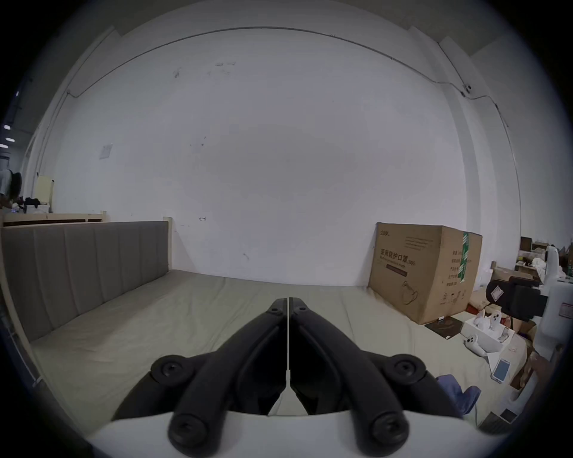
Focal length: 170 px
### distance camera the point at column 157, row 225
87.8 cm

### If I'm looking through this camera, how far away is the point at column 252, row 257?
112.6 cm

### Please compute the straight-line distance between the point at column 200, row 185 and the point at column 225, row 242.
44.5 cm

